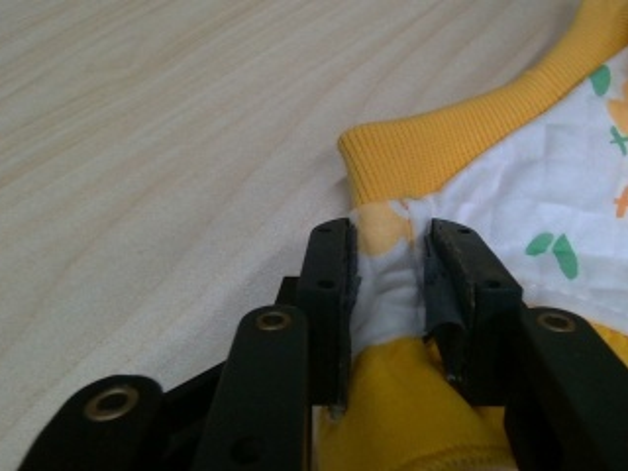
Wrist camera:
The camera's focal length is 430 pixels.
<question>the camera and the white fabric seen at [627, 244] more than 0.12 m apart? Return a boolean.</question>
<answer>false</answer>
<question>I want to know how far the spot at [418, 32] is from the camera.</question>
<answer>It's 0.147 m away.</answer>
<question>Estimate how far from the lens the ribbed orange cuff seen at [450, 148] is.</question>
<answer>It's roughly 0.101 m from the lens.</answer>
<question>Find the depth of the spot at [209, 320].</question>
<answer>That's 0.112 m.</answer>
